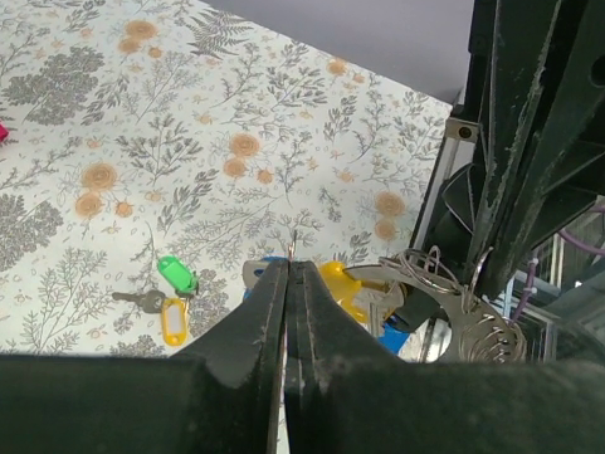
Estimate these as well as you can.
Distance of the point at (313, 322) from the lens, in mm? No need to be exact.
Answer: The camera is 93mm from the point at (313, 322).
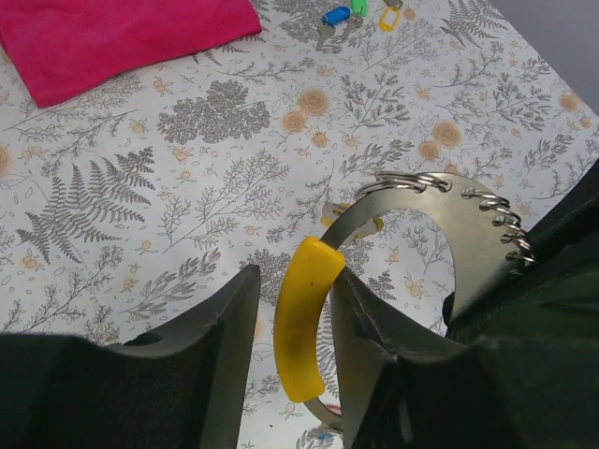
Distance of the point at (410, 191) from the lens, in mm? No need to be exact.
Answer: The camera is 117mm from the point at (410, 191).
